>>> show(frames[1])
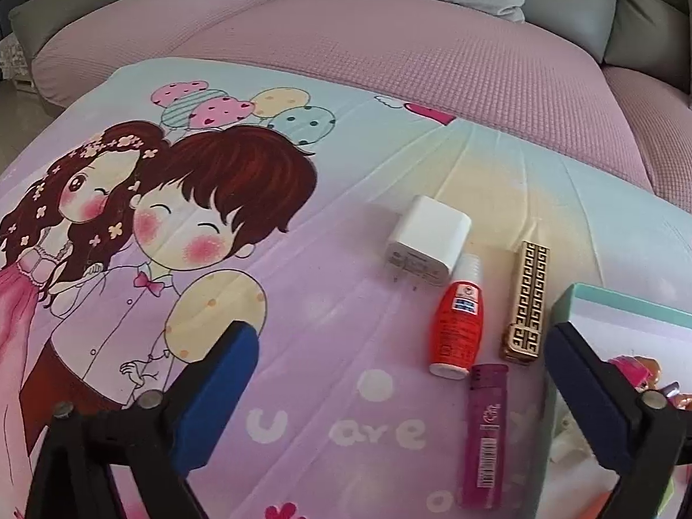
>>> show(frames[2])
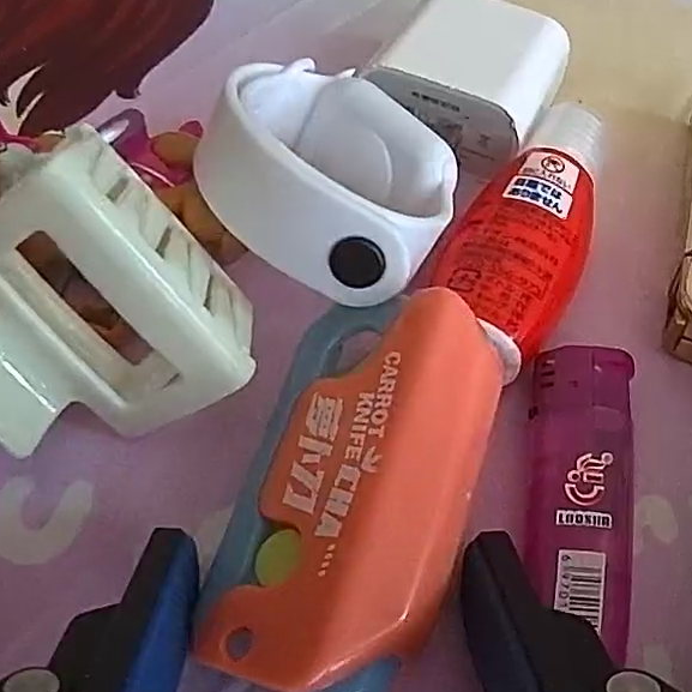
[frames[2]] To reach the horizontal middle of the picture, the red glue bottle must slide left.
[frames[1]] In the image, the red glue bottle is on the right.
